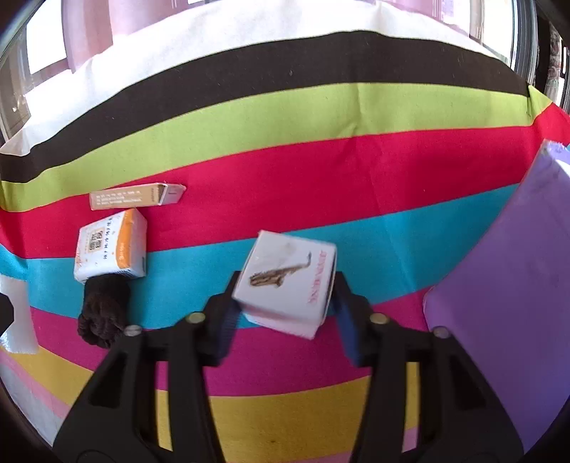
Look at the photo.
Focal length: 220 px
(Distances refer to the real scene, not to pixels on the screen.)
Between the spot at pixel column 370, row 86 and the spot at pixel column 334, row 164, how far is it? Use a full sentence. In the real scene, the spot at pixel column 334, row 164 and the spot at pixel column 370, row 86 are separated by 86 millimeters, point to point.
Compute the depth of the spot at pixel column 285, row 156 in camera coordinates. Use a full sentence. Measured from the camera, the spot at pixel column 285, row 156 is 200 millimeters away.
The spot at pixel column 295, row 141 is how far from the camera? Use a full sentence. The spot at pixel column 295, row 141 has a depth from the camera of 193 millimeters.
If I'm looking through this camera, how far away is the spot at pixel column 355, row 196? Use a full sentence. The spot at pixel column 355, row 196 sits 210 millimeters from the camera.
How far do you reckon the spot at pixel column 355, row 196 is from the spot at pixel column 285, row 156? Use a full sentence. The straight-line distance between the spot at pixel column 355, row 196 and the spot at pixel column 285, row 156 is 78 millimeters.
